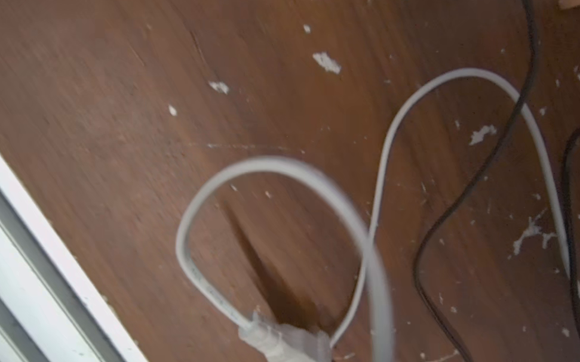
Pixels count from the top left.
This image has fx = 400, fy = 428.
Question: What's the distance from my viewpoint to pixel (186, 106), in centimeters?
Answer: 17.6 centimeters or so.

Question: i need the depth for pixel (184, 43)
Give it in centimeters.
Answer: Estimated at 17.0 centimeters.

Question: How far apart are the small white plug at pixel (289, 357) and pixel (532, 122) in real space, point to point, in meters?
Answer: Around 0.156 meters, point to point.

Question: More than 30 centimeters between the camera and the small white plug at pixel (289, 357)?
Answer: no

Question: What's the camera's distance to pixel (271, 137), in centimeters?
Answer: Roughly 18.3 centimeters.

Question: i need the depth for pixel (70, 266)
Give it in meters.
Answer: It's roughly 0.185 meters from the lens.

